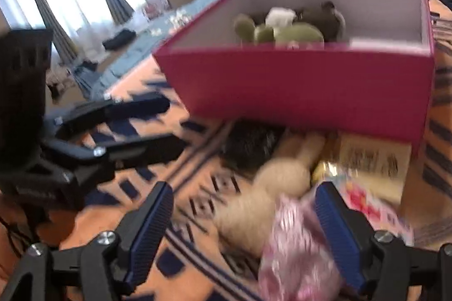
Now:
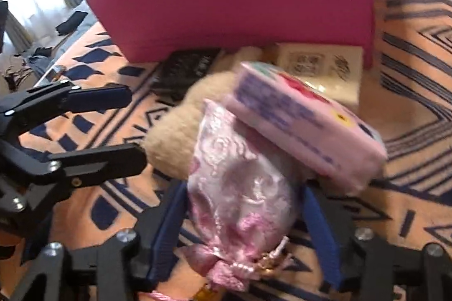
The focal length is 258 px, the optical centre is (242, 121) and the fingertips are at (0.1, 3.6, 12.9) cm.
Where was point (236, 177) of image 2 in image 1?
[301, 263]
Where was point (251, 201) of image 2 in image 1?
[309, 279]
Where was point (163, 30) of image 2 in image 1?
[231, 100]
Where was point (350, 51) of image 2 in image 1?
[401, 148]
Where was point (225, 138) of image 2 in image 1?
[296, 234]
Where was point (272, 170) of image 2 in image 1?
[328, 258]
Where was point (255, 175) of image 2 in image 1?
[315, 261]
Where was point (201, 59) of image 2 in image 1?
[267, 134]
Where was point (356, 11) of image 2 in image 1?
[411, 117]
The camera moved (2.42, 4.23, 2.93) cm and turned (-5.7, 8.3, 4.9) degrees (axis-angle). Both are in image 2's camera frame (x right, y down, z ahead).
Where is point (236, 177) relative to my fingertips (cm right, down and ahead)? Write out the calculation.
Same point in image 1: (301, 263)
Lens distortion: too large to triangulate
Depth ≈ 11.3 cm
Right of the camera = (x − centre x) × depth ÷ focal length = (236 − 242) × 11.3 ÷ 258 = -0.3 cm
Down from the camera = (y − centre y) × depth ÷ focal length = (177 − 121) × 11.3 ÷ 258 = 2.5 cm
From the fingertips = (right, down, depth) − fingertips = (-0.3, 2.5, 11.3) − (0.1, 3.6, 12.9) = (-0.4, -1.1, -1.6) cm
Between the fingers? maybe
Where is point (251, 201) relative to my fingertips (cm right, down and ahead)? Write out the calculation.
Same point in image 1: (309, 279)
Lens distortion: too large to triangulate
Depth ≈ 11.0 cm
Right of the camera = (x − centre x) × depth ÷ focal length = (251 − 242) × 11.0 ÷ 258 = 0.4 cm
Down from the camera = (y − centre y) × depth ÷ focal length = (201 − 121) × 11.0 ÷ 258 = 3.4 cm
From the fingertips = (right, down, depth) − fingertips = (0.4, 3.4, 11.0) − (0.1, 3.6, 12.9) = (0.3, -0.2, -1.9) cm
Between the fingers? yes
